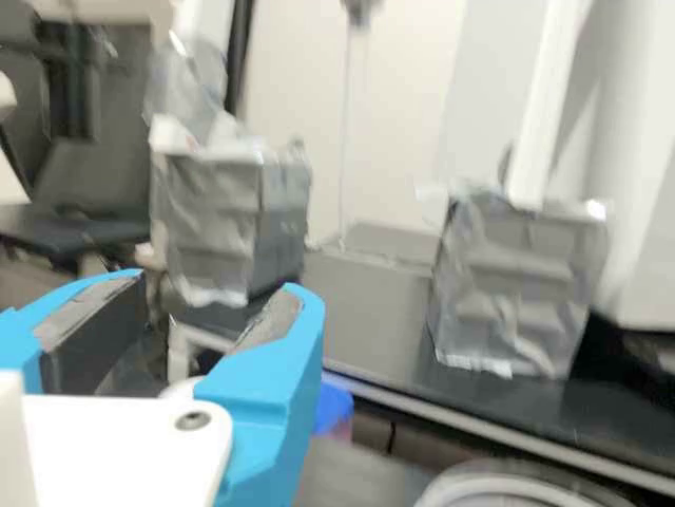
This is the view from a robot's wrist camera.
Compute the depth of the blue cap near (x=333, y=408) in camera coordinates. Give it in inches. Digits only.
10.6
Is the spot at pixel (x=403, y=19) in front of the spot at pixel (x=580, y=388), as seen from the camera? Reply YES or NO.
NO
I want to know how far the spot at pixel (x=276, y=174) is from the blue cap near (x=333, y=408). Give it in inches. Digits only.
7.6
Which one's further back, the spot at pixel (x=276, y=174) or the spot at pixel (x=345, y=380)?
spot at pixel (x=276, y=174)
